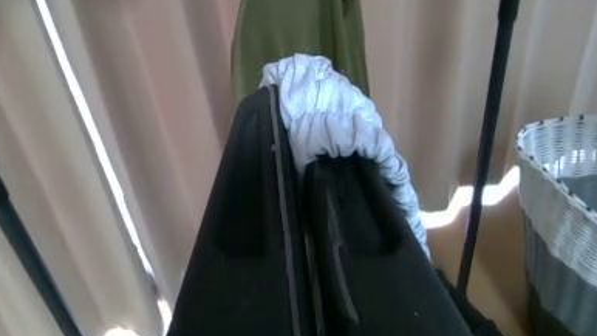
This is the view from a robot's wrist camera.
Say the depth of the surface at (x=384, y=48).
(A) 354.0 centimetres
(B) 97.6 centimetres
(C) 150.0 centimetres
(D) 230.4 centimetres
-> B
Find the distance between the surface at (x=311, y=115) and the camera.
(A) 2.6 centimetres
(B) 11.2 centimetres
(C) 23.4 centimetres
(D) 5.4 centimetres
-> B
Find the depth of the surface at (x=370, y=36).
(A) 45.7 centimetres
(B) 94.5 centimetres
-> B
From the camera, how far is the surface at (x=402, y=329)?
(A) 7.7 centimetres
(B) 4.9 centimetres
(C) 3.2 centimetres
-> A
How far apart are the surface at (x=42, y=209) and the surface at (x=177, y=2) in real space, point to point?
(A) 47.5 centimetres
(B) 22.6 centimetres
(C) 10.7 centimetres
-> A
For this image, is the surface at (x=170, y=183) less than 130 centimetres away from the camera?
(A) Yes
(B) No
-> A
